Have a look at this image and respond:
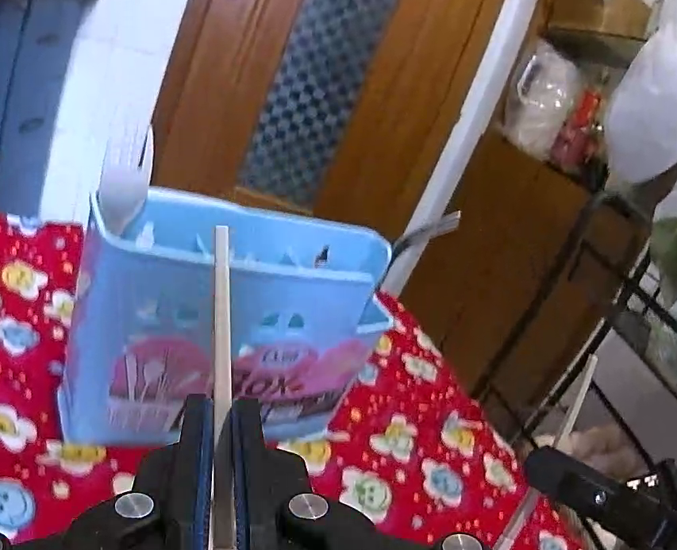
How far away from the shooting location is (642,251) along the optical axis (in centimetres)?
76.5

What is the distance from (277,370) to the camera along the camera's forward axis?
0.265m

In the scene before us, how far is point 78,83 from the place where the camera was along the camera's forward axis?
122.7cm

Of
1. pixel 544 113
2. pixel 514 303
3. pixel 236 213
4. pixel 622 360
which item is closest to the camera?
pixel 236 213

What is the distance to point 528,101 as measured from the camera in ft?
4.016

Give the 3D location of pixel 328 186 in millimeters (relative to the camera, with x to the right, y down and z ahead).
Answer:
(-28, -273, 1517)

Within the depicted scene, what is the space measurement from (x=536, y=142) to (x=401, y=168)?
46.1 centimetres

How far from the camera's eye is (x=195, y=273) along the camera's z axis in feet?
0.688

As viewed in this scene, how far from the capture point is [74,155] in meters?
1.329

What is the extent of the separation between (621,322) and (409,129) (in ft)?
3.549

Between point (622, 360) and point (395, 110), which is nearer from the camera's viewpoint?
point (622, 360)

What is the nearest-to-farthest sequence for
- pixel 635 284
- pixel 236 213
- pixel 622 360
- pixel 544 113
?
pixel 236 213, pixel 635 284, pixel 622 360, pixel 544 113

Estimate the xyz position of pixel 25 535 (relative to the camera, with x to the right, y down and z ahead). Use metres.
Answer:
(-0.139, 0.125, 0.171)

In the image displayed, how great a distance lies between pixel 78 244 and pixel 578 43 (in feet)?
4.303

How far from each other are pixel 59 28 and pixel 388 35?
0.921m

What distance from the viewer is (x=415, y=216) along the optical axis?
161.1 cm

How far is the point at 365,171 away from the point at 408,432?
1.207 m

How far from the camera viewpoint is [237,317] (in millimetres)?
234

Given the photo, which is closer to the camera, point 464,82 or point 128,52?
point 128,52

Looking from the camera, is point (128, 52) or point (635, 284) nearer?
point (635, 284)

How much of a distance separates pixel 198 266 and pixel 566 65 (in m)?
1.305

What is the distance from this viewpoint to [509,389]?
960 mm

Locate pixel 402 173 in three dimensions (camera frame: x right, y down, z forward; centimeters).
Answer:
(21.2, -31.9, 153.7)
